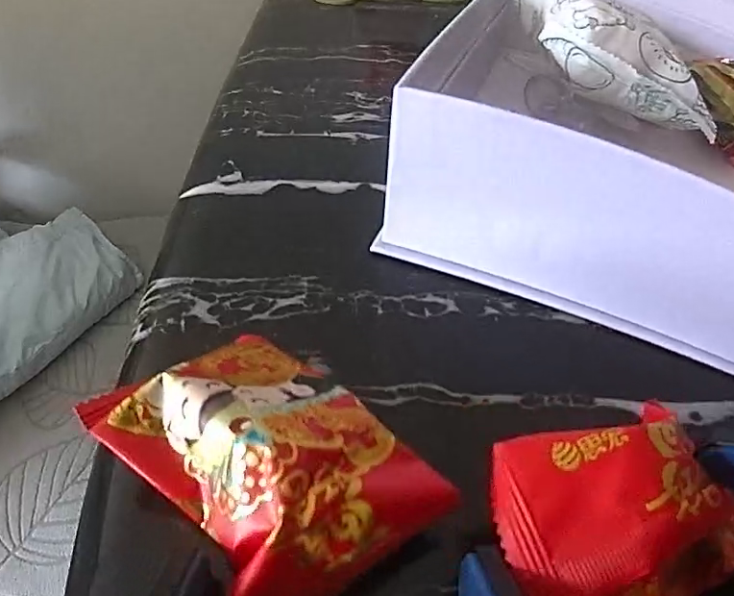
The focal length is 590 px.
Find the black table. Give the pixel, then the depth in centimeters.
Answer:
(317, 103), 27.3 centimeters

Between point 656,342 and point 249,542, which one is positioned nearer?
point 249,542

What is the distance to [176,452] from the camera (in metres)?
0.118

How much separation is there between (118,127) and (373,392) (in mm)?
603

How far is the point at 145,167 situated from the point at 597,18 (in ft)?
1.922

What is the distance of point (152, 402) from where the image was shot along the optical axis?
121mm

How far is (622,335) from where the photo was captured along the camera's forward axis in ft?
0.575

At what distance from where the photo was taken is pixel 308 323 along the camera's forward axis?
0.562 ft

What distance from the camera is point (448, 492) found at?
0.118 meters

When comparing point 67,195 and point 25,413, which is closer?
point 25,413

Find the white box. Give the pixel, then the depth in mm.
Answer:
(596, 223), 157 mm

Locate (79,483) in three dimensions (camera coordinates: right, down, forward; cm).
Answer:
(-23.5, 14.4, 42.3)

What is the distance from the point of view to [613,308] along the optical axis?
0.566 feet

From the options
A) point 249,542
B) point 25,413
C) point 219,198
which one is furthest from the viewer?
point 25,413

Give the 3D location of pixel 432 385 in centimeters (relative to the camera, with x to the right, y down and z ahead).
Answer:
(1.8, 2.3, 15.7)

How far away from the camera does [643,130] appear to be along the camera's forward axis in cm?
27.3

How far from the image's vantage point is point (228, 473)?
0.107m

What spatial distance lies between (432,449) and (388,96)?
0.195 metres

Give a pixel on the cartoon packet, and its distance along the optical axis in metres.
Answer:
[274,483], 0.102 metres
